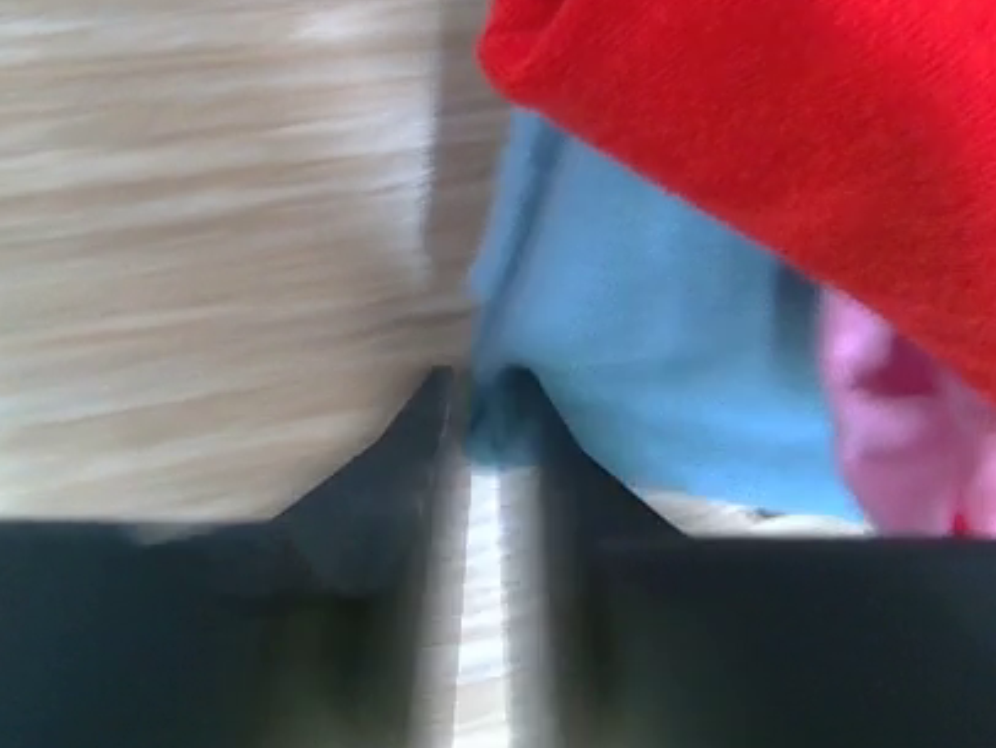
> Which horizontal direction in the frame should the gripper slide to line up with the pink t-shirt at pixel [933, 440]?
right
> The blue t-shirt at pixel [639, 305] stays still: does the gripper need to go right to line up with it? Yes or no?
yes
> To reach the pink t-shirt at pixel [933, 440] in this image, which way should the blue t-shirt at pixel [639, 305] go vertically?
down
